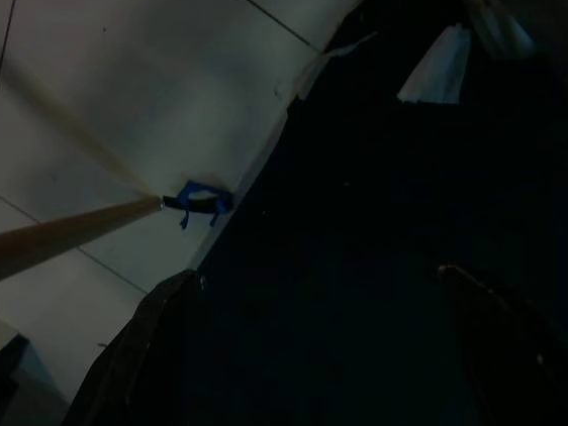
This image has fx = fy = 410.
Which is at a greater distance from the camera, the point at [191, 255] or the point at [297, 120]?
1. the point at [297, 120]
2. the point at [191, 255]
2
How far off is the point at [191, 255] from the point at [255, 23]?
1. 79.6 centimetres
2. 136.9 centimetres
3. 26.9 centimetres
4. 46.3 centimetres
3
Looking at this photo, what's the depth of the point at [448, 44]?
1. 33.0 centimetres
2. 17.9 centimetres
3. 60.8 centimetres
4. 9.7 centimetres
1
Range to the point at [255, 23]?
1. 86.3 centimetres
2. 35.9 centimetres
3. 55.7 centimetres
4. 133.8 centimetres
2
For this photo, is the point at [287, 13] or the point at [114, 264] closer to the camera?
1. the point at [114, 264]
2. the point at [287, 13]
2
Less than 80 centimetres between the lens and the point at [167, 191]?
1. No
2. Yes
2
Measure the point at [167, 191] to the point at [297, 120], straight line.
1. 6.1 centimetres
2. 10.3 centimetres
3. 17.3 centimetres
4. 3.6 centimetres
3
